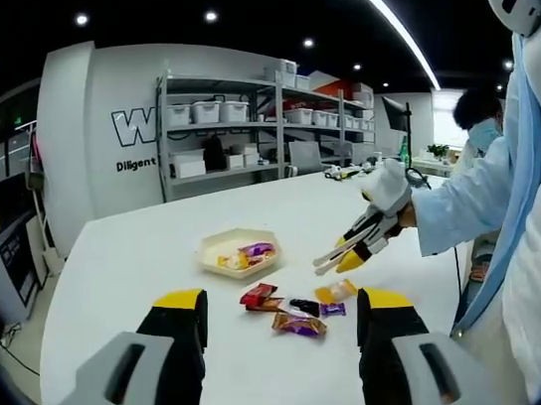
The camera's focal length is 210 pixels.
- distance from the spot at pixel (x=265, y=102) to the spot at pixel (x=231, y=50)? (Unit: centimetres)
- Roughly 108.4 cm in a straight line.
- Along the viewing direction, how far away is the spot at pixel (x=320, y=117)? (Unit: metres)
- Looks like 3.257 m.
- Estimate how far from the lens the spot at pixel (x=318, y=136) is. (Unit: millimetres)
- 3991 mm from the camera.
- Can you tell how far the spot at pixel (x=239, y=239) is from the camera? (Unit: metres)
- 0.596 m.
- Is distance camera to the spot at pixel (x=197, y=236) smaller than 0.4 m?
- no
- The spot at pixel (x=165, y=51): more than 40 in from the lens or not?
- yes
